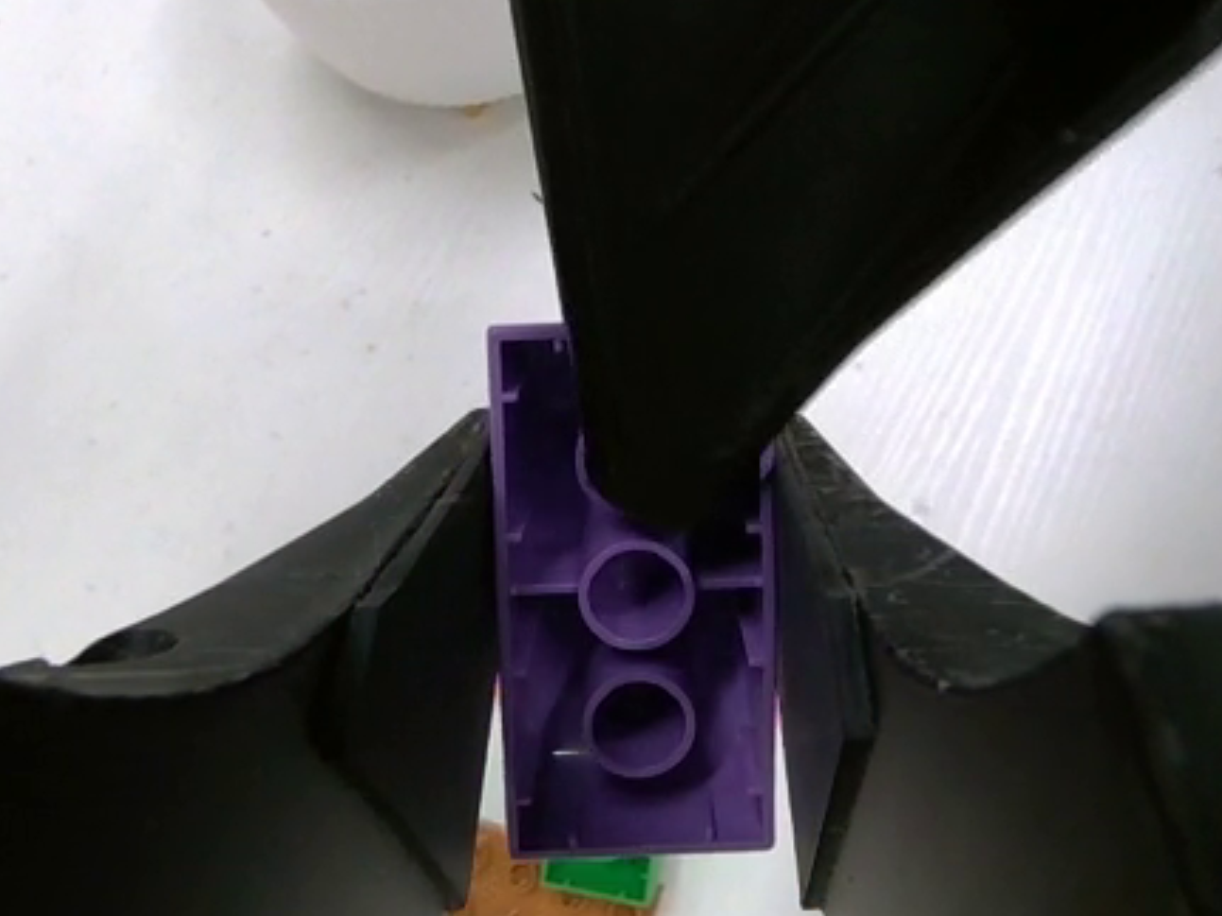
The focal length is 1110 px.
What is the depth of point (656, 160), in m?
0.105
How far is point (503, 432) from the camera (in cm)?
12.5
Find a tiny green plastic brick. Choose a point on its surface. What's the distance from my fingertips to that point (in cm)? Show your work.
Where the fingertips would meet: at (633, 435), depth ~ 14.9 cm
Tiny green plastic brick: at (622, 886), depth ~ 30.6 cm
Ahead = object depth - fingertip depth = 30.6 - 14.9 = 15.7 cm
Right of the fingertips ~ -0.9 cm
Down from the fingertips ~ 14.3 cm
Distance = sqrt(ahead**2 + right**2 + down**2) = sqrt(15.7**2 + (-0.9)**2 + 14.3**2) = 21.3 cm
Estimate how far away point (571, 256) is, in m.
0.110
